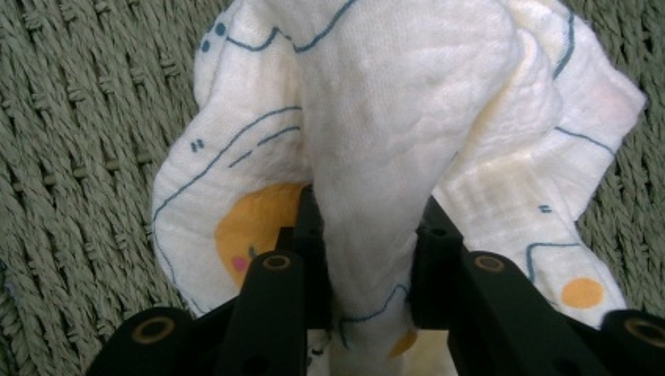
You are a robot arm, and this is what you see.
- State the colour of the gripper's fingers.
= Black.
- What's the camera depth reading for the cloth located at (377, 148), in metres? Number only.
= 0.071
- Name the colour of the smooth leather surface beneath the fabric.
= It's woven, not smooth leather; greyish green.
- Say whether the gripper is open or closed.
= Partly closed, gripping fabric.
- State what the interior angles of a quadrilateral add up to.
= The interior angles of a quadrilateral add up to 360 degrees.
